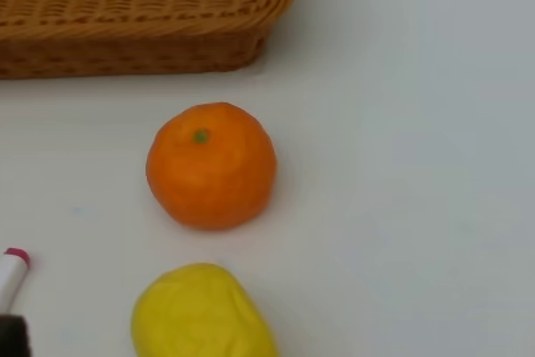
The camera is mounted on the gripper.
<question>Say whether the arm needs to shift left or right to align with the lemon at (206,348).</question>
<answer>Should be left.</answer>
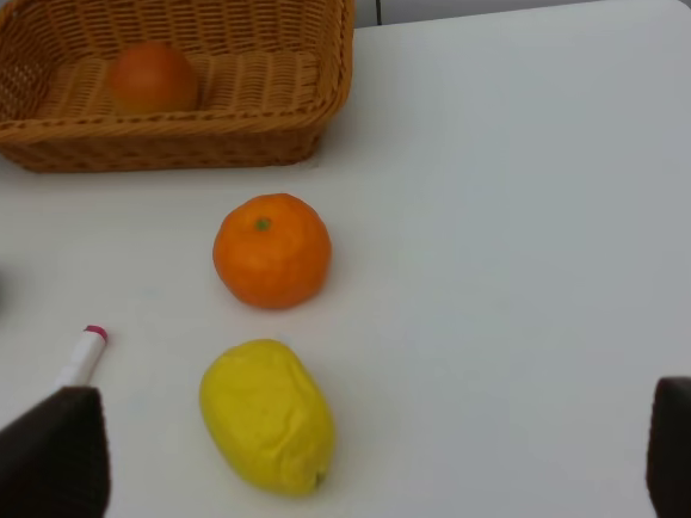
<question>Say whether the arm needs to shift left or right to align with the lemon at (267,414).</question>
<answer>Should be left.</answer>
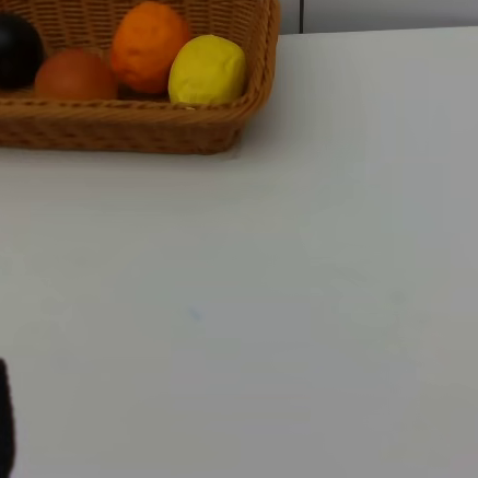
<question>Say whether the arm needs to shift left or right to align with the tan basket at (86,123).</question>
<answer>Should be left.</answer>
